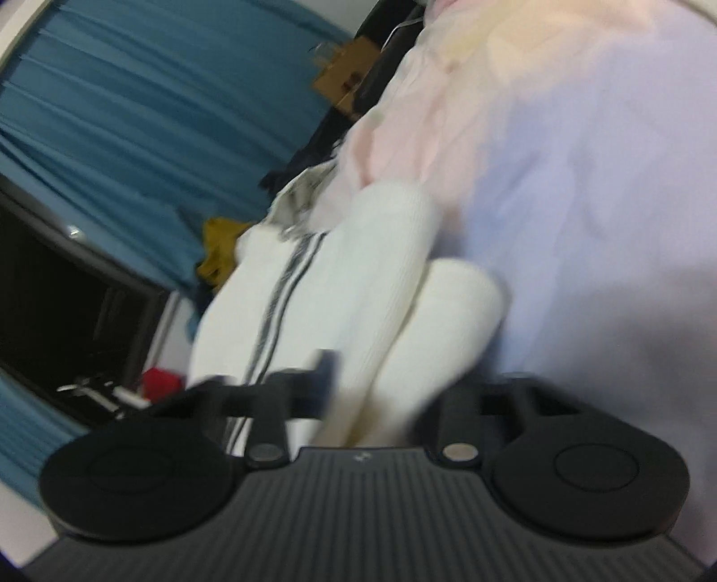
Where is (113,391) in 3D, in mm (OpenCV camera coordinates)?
(-961, 421, 951)

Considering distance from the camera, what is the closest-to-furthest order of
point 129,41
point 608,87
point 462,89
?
point 608,87 → point 462,89 → point 129,41

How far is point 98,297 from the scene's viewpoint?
4.194ft

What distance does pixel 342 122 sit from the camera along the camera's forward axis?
1349mm

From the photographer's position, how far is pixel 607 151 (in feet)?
0.363

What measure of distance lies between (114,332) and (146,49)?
1.412 meters

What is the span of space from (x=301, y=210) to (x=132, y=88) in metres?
1.128

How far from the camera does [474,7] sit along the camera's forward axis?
296 mm

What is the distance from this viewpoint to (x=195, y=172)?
4.005 feet

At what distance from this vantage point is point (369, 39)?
42.18 inches

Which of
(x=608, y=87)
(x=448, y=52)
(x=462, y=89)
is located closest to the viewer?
(x=608, y=87)

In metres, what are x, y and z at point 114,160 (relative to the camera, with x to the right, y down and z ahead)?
(-1.085, -0.524, 1.069)

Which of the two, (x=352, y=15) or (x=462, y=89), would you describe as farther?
(x=352, y=15)

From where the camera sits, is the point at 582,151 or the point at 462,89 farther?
the point at 462,89

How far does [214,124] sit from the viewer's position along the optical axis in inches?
48.15

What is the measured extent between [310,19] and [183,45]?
643 millimetres

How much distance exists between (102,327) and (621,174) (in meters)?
1.895

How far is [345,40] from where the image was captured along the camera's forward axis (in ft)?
4.503

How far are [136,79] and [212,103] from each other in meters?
0.434

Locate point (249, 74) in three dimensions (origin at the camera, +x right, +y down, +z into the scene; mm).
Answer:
(-526, -945, 1243)

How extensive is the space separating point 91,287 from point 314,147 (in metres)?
1.307

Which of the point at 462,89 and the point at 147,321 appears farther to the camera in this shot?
the point at 147,321

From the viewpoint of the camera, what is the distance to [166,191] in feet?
3.877
